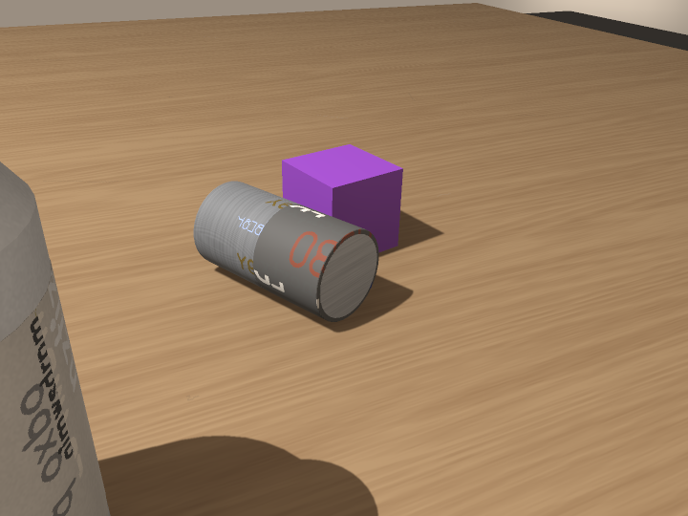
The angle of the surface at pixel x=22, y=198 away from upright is 34°.
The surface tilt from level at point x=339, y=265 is 90°.
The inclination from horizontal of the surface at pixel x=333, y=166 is 0°.
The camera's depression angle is 29°.
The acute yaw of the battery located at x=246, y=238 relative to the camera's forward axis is 51°.
